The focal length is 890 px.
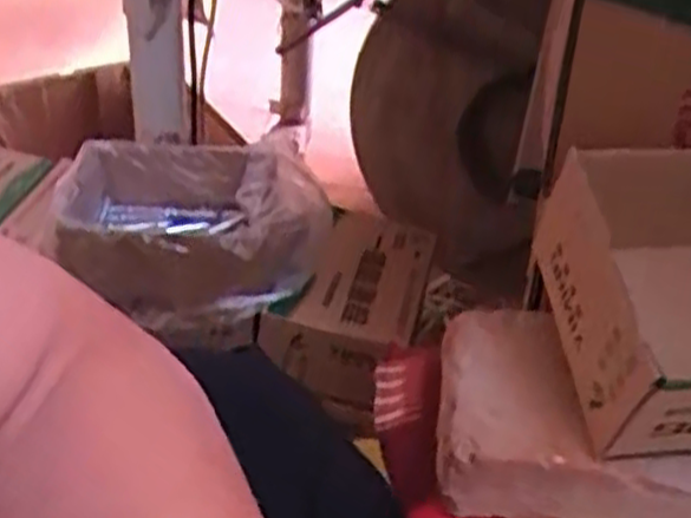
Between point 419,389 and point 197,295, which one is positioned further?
point 197,295

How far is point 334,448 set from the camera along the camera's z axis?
0.749m

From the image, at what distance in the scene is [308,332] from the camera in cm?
77.4

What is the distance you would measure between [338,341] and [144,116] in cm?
41.5

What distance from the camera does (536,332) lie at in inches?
18.61

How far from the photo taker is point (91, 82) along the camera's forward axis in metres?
1.496

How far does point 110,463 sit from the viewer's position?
0.293 metres

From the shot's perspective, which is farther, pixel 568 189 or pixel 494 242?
pixel 494 242

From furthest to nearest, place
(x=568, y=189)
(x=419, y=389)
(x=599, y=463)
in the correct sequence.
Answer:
(x=419, y=389), (x=568, y=189), (x=599, y=463)

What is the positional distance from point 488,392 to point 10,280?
24.2 cm

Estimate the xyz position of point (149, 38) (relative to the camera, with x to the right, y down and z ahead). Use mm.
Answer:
(-211, -238, 964)

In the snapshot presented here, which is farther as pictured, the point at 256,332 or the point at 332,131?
the point at 332,131

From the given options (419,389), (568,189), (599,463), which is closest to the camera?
(599,463)

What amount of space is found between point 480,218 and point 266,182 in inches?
17.07

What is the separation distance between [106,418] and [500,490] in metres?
0.206

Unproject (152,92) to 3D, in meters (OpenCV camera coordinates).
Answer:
(-0.222, -0.192, 1.033)

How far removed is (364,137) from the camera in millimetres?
1135

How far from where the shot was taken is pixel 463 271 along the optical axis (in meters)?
1.160

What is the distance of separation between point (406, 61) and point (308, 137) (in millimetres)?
549

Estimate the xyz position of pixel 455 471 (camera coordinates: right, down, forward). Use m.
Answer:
(0.053, 0.102, 0.425)

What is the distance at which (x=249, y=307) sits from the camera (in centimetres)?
78.3

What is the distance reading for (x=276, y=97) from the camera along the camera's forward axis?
1614 millimetres

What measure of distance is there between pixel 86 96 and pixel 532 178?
0.842 meters
